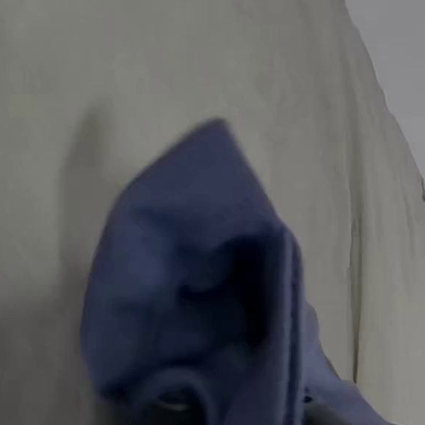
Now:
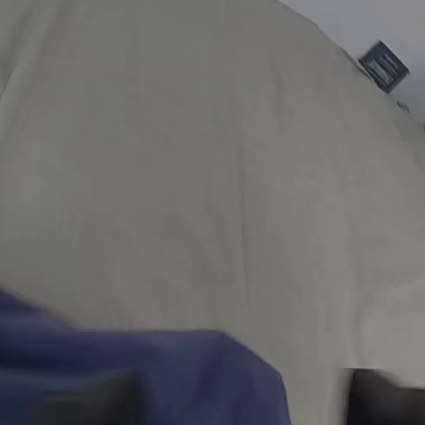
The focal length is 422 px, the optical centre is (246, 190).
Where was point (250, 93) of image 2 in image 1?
[401, 241]
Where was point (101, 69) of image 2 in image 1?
[371, 227]
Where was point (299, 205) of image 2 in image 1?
[415, 347]
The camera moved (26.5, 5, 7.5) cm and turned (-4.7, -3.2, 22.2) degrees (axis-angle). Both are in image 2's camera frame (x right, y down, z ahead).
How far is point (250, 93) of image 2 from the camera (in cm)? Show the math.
In image 1: (401, 241)
Lens distortion: too large to triangulate
Estimated depth ≈ 52.0 cm
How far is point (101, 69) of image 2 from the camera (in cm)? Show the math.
In image 1: (371, 227)
Lens distortion: too large to triangulate
Estimated depth ≈ 32.6 cm
